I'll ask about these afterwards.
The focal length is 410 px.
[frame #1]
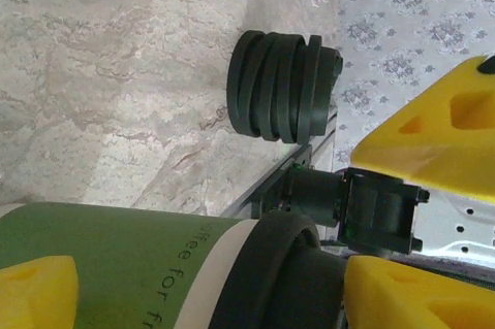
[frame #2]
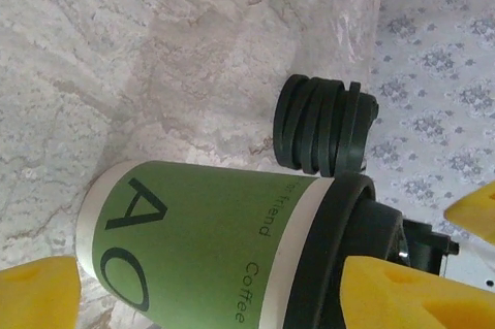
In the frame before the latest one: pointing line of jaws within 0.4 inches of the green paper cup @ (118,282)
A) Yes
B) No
B
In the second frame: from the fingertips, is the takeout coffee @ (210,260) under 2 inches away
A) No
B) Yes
B
